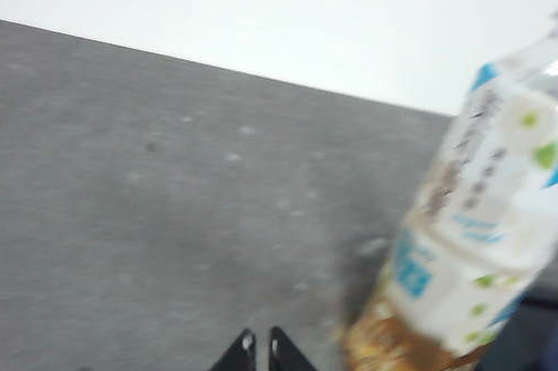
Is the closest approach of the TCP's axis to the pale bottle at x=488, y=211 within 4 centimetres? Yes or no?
no
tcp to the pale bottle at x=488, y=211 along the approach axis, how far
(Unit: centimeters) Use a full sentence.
The forward distance from the fingertips along the tool axis to the pale bottle at x=488, y=211 is 8.6 centimetres.
